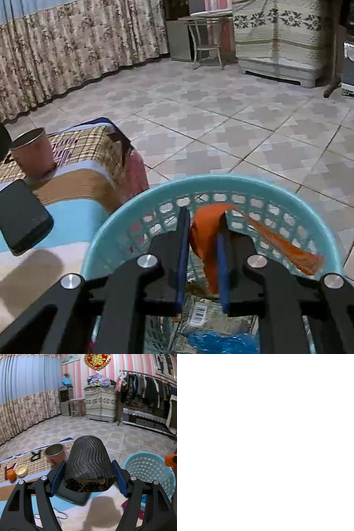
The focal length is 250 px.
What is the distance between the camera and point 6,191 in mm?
362

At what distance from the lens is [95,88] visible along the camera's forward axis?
236.7 cm

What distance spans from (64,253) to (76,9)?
2.66 m

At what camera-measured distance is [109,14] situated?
2.26 meters

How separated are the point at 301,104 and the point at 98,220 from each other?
5.128 feet

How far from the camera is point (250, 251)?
0.09 meters

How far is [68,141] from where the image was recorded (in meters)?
0.49

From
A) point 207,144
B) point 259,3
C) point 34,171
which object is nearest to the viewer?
point 34,171

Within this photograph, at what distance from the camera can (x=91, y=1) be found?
2.05m

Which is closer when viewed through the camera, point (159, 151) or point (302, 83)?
point (159, 151)

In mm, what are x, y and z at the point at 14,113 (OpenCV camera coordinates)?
(-1664, -580, 2079)

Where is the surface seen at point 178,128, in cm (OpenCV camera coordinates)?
(1.1, -28.2, 145.0)

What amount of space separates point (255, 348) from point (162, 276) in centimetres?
29.6

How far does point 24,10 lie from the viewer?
1.66 metres

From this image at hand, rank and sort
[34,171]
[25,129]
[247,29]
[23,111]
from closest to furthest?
[34,171]
[247,29]
[25,129]
[23,111]

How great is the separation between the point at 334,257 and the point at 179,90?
192.7cm

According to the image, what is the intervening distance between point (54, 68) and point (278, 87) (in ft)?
7.09

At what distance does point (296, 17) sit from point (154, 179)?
1.51 metres

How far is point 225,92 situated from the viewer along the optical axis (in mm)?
1780

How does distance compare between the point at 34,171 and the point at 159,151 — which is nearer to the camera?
the point at 34,171

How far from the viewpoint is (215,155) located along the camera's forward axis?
3.918ft

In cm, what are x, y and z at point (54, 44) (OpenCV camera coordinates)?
(-128.1, -128.5, 206.9)

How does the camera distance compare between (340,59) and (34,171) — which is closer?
(34,171)
